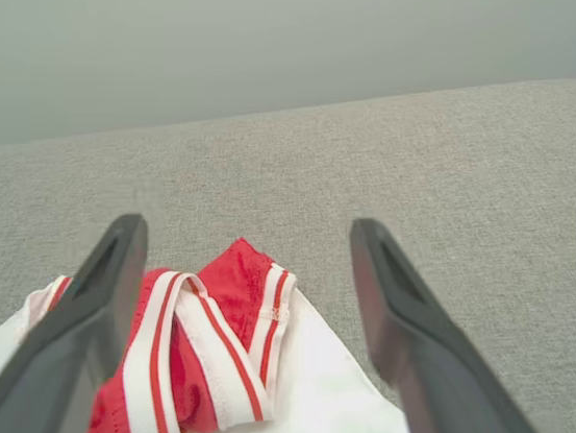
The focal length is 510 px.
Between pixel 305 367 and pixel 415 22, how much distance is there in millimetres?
498

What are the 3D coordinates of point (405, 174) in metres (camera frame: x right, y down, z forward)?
(0.079, -0.029, 0.358)

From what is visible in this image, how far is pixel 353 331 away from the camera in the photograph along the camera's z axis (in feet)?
0.859

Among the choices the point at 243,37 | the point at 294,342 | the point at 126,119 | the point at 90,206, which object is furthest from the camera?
the point at 126,119

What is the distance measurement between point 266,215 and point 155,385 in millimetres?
151

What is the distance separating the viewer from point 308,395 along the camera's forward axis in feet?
0.763

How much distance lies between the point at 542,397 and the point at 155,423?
0.163 metres

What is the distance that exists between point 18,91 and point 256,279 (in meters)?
0.555

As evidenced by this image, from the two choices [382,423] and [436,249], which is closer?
[382,423]

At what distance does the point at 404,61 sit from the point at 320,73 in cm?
10.4

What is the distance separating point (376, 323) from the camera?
3.50 inches

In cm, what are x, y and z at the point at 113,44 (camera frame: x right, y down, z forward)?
(-21.9, -21.5, 60.7)

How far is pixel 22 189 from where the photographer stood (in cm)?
37.5

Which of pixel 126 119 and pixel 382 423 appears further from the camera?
pixel 126 119

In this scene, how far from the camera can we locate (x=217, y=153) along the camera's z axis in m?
0.397

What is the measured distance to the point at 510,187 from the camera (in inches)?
13.47

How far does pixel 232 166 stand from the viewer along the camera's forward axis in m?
0.381

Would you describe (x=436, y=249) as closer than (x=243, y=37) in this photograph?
Yes

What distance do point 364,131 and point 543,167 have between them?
0.413ft

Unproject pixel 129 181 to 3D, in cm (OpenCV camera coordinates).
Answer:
(-11.9, -2.6, 37.3)

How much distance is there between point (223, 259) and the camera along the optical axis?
0.277 metres

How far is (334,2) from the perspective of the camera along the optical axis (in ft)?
1.936

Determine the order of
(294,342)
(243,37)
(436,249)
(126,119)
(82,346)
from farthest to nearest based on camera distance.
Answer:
(126,119) → (243,37) → (436,249) → (294,342) → (82,346)
